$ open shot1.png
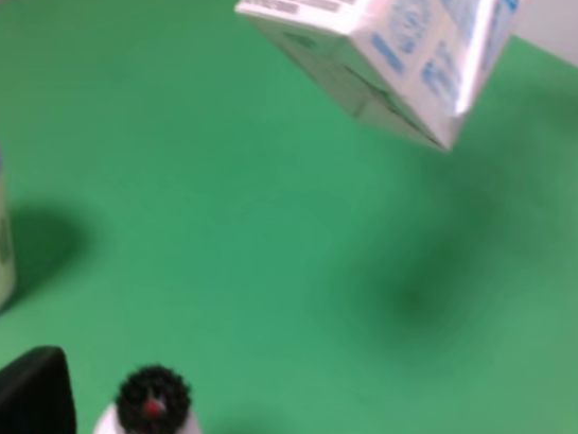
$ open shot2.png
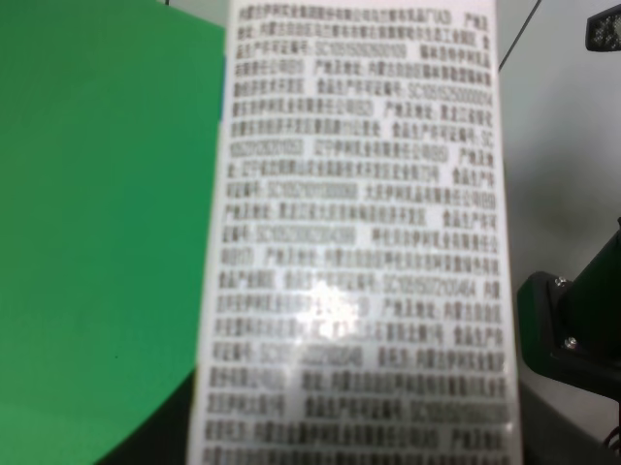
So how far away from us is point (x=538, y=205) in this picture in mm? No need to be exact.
In camera coordinates, point (x=538, y=205) has a depth of 581 mm.
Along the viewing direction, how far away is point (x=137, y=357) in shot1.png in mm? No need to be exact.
Looking through the camera, point (x=137, y=357) in shot1.png is about 374 mm away.
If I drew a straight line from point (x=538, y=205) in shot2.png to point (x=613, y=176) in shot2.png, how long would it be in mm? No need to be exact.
The real-world distance between point (x=538, y=205) in shot2.png and point (x=613, y=176) in shot2.png is approximately 70 mm.
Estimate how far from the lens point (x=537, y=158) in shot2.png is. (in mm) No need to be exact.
Point (x=537, y=158) in shot2.png has a depth from the camera of 552 mm.
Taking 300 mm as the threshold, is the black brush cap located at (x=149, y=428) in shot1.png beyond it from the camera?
no
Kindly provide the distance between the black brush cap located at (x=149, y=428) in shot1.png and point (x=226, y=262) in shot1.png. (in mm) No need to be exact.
The distance from the black brush cap located at (x=149, y=428) in shot1.png to point (x=226, y=262) in shot1.png is 222 mm.
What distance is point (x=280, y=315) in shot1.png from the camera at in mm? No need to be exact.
The distance between the lens and point (x=280, y=315) in shot1.png is 415 mm.
